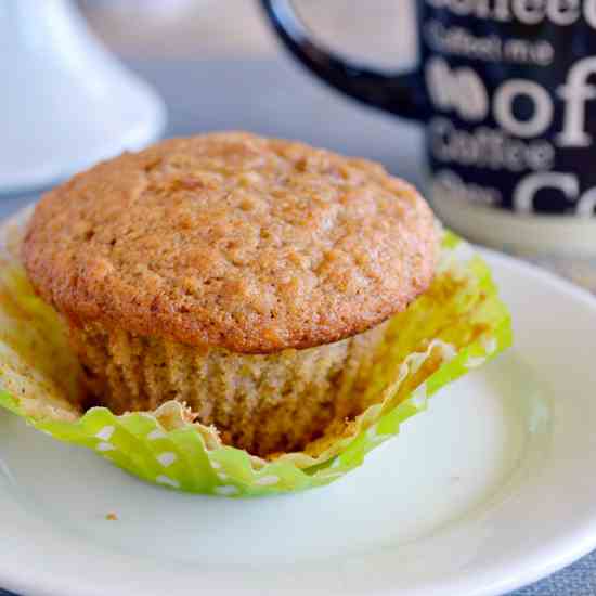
| required jaw opening for the fluffy banana muffin seen at (233, 279) (cm) | 7.4 |
| range to the muffin base seen at (231, 384) (cm) | 29.1 |
